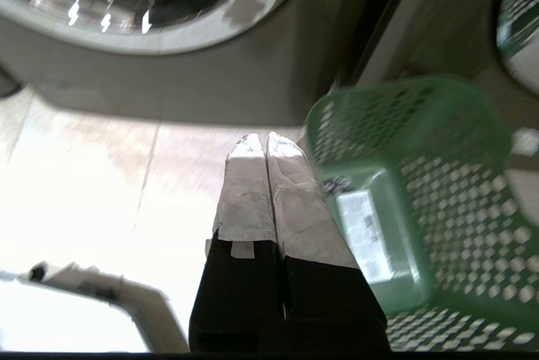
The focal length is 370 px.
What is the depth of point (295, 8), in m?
0.49
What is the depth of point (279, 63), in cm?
61.5
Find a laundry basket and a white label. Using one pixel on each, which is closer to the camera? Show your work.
Laundry basket: pixel (409, 140), depth ≈ 69.4 cm
White label: pixel (359, 215), depth ≈ 79.8 cm
Comparison: 69.4 < 79.8
Answer: laundry basket
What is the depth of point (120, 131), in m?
0.87
